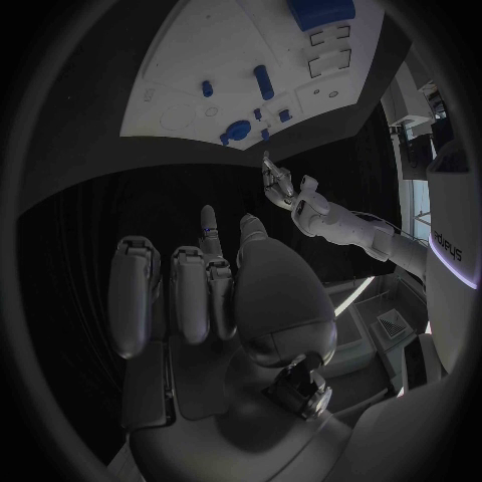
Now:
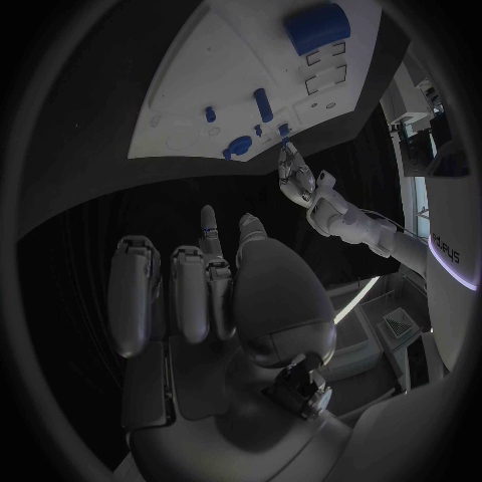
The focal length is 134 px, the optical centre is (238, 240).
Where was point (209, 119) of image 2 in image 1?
[206, 95]
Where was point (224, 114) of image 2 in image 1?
[222, 92]
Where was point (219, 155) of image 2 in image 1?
[216, 139]
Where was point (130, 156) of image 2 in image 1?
[122, 133]
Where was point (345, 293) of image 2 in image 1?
[340, 292]
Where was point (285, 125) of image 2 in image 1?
[286, 111]
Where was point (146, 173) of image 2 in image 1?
[139, 154]
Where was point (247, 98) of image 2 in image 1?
[247, 75]
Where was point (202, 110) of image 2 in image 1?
[199, 85]
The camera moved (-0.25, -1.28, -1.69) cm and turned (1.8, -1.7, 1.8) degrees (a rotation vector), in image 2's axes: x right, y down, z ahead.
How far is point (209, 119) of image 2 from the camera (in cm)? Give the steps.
In image 1: (206, 95)
Lens distortion: too large to triangulate
Depth by eye ≈ 15.0 cm
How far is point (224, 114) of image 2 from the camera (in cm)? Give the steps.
In image 1: (222, 92)
Lens distortion: too large to triangulate
Depth by eye ≈ 17.3 cm
